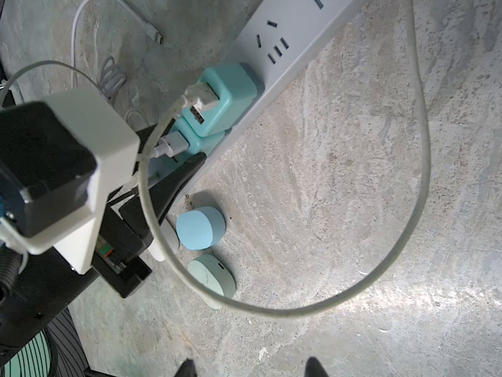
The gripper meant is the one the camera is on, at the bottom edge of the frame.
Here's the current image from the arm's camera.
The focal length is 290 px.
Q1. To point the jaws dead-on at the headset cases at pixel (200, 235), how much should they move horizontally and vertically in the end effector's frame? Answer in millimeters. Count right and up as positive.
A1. -47, -74

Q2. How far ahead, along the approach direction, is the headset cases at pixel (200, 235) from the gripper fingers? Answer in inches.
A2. 7.9

